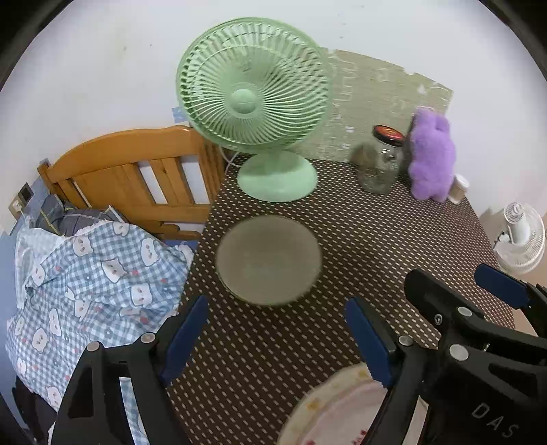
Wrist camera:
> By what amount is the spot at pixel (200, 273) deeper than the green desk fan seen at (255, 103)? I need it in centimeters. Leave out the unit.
9.4
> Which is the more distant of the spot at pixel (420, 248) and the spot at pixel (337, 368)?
spot at pixel (420, 248)
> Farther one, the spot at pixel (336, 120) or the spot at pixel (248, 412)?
spot at pixel (336, 120)
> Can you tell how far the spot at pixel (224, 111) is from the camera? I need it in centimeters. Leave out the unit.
23.0
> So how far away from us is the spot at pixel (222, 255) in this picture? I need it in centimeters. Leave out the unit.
25.2
